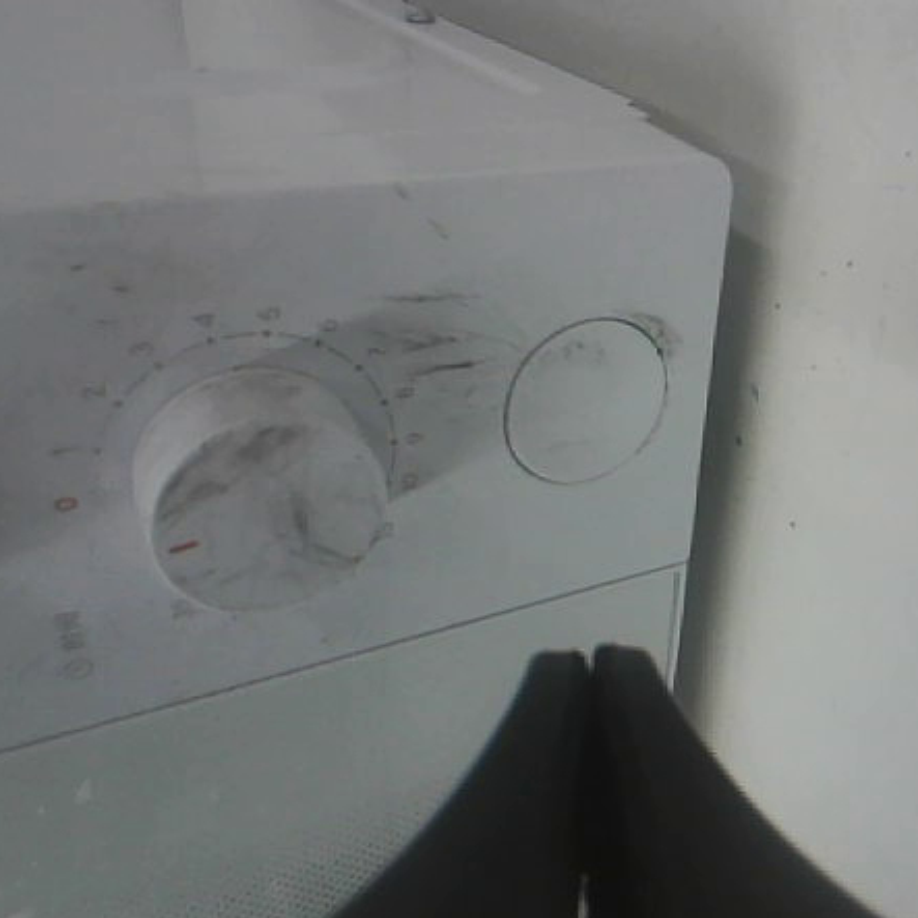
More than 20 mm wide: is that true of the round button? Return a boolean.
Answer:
true
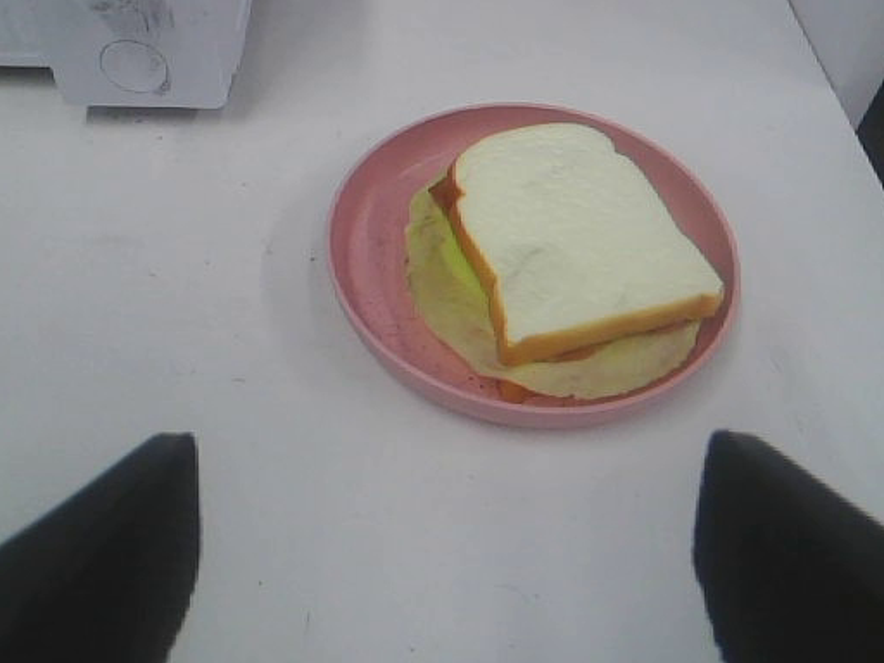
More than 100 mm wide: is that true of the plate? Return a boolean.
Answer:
true
